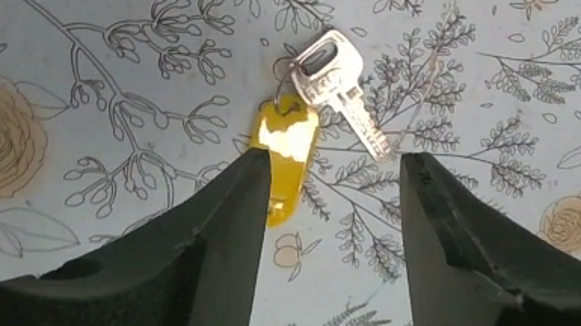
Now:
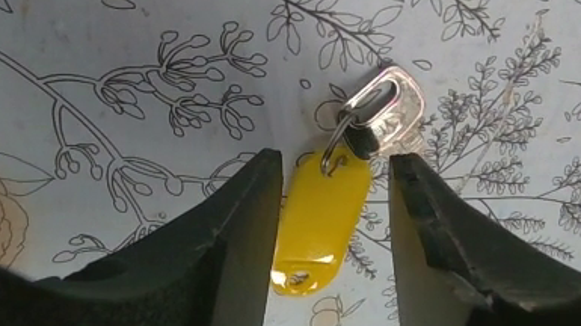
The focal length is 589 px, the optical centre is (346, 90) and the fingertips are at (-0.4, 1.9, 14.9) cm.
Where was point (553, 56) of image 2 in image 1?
[469, 31]
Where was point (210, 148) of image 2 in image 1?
[190, 90]
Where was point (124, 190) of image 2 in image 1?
[122, 121]
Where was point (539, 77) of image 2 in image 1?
[459, 49]
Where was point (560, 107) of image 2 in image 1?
[480, 76]
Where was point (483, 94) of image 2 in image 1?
[412, 60]
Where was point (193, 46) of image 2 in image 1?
[178, 6]
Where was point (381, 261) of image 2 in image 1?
[333, 204]
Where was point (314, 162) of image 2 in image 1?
[271, 106]
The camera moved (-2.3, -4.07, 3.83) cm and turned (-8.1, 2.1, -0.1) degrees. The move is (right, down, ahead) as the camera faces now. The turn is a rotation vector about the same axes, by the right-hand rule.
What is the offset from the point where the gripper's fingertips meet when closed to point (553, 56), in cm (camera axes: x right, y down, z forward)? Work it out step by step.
Same point in image 1: (469, 31)
Lens distortion: small
Corrected for the turn = (469, 31) rotated by (8.1, -2.1, 0.1) degrees = (450, -54)
Shift in y = -54 - 56 = -110 px
Pixels from centre = -54 - 90 = -144 px
Depth = (focal length * move down - pixels from centre * move ahead) / shift = (589 * (-4.07) - (-144) * 3.83) / (-110) = (-2397.23 - (-551.52)) / (-110) = -1845.71 / (-110) = 16.8 cm
Right of the camera = (x - centre x) * depth / focal length = (553 - 346) * 16.8 / 589 = 5.9 cm
Down from the camera = (y - centre y) * depth / focal length = (56 - 90) * 16.8 / 589 = -1.0 cm
From the fingertips = (right, down, depth) - fingertips = (5.9, -1.0, 16.8) - (-0.4, 1.9, 14.9) = (6.3, -2.9, 1.9) cm
If I closed now, would that point be between the fingertips? no
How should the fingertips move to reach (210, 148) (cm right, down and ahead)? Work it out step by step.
Same point in image 1: (190, 90)
Lens distortion: small
Corrected for the turn = (190, 90) rotated by (8.1, -2.1, 0.1) degrees = (165, 5)
Shift in y = 5 - 148 = -143 px
Pixels from centre = 5 - 90 = -85 px
Depth = (focal length * move down - pixels from centre * move ahead) / shift = (589 * (-4.07) - (-85) * 3.83) / (-143) = (-2397.23 - (-325.55)) / (-143) = -2071.68 / (-143) = 14.5 cm
Right of the camera = (x - centre x) * depth / focal length = (210 - 346) * 14.5 / 589 = -3.3 cm
Down from the camera = (y - centre y) * depth / focal length = (148 - 90) * 14.5 / 589 = 1.4 cm
From the fingertips = (right, down, depth) - fingertips = (-3.3, 1.4, 14.5) - (-0.4, 1.9, 14.9) = (-2.9, -0.5, -0.4) cm
If I closed now, would that point be between the fingertips? maybe
